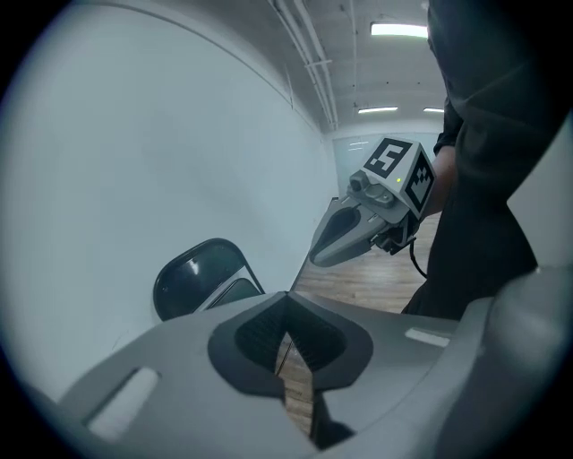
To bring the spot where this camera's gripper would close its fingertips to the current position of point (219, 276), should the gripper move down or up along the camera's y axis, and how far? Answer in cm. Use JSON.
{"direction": "down", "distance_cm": 18.1}

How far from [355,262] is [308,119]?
2.66 meters

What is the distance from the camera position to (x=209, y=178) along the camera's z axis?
1.820 ft

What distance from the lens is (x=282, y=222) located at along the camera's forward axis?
1214 mm

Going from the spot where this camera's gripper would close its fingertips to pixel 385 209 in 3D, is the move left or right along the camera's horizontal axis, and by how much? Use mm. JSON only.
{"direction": "right", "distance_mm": 112}

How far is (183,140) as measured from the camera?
41.9 centimetres

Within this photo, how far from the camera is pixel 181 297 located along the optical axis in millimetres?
401

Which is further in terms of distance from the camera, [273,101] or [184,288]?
[273,101]

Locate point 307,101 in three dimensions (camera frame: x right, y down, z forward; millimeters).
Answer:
(479, -2688, 2282)

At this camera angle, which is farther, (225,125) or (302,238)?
(302,238)

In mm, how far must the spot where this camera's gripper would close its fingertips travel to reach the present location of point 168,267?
522

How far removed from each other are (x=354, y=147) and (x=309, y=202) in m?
3.85

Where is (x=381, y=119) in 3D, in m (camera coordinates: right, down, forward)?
(3.308, -3.665, 3.318)

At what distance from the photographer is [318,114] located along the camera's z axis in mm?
3311

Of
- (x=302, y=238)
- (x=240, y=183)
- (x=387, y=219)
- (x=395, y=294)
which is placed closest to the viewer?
(x=387, y=219)

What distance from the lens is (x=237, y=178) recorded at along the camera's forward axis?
720mm

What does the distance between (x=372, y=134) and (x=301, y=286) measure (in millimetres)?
5298

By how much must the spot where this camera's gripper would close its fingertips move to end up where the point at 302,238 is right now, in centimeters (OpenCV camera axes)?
(20.2, 9.1, 156.2)

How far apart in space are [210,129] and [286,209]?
0.90 metres

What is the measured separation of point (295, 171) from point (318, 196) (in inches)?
45.50

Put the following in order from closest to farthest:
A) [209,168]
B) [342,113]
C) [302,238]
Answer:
[209,168] → [302,238] → [342,113]

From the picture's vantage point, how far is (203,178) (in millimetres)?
531

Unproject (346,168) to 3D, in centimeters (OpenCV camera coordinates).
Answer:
(222.2, -210.6, 449.6)

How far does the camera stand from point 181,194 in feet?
1.47

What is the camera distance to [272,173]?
1.07 m

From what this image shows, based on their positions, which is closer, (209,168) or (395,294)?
(209,168)

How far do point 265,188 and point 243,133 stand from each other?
0.41 meters
